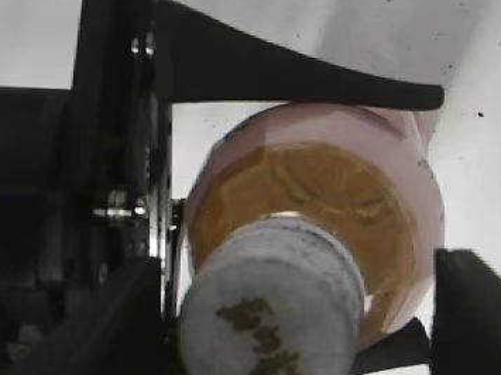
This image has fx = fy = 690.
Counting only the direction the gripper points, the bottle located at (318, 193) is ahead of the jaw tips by 1.1 inches.
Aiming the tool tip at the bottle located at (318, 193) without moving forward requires 0.2 inches right and 0.3 inches up.
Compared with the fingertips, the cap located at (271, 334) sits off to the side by 0.2 inches left.
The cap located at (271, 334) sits 4.3 inches from the camera.
